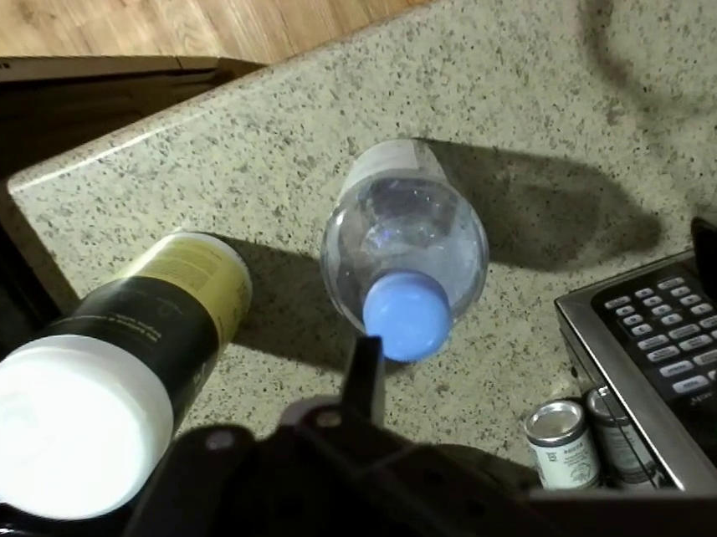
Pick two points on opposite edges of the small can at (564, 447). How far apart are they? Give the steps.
Actual span ≈ 4.9 cm
Endpoints: (533, 457), (591, 439)
Span in the image = √((591 - 533)² + (457 - 439)²) = 61 px
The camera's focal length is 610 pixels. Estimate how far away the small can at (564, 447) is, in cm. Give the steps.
Distance from the camera = focal length × actual span / span in the image = 610 × 4.9 / 61 = 49.0 cm
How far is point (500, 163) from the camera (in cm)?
45.4
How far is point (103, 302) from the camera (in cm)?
32.3
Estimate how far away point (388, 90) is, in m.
0.43
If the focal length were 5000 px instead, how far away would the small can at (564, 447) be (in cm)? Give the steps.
Distance from the camera = focal length × actual span / span in the image = 5000 × 4.9 / 61 = 401.6 cm
